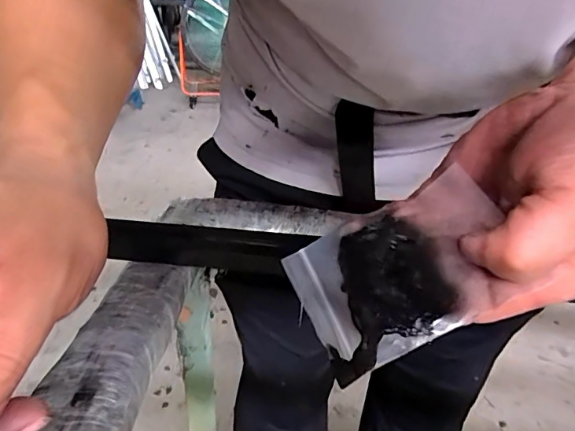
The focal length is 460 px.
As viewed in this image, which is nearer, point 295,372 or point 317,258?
point 317,258

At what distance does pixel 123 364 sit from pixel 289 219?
218 mm

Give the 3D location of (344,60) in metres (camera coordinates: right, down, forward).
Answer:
(0.034, -0.094, 0.282)

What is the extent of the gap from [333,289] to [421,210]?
6.3cm

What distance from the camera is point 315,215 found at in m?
0.456

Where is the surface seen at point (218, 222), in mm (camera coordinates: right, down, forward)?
(-67, 7, 441)

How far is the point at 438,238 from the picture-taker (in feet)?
0.742

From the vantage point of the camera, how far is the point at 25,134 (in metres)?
0.209

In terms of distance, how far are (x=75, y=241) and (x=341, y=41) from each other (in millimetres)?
175

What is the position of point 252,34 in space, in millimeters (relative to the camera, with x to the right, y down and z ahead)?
(-33, -169, 427)

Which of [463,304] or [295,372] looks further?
[295,372]

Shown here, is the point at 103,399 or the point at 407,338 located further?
the point at 103,399

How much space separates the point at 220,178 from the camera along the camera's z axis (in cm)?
51.8

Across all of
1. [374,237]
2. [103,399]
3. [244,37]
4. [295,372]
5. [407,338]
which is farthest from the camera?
[295,372]

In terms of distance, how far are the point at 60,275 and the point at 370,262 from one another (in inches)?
5.26

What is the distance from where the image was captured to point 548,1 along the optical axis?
225 millimetres

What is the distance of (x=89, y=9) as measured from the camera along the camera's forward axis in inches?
10.96

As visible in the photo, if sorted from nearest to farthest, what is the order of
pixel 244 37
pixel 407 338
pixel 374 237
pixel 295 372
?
pixel 407 338 → pixel 374 237 → pixel 244 37 → pixel 295 372

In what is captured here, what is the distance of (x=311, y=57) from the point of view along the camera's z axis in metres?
0.346

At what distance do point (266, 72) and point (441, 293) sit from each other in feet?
0.988

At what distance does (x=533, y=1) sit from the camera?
22.5cm

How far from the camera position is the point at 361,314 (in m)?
0.203

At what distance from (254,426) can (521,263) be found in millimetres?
514
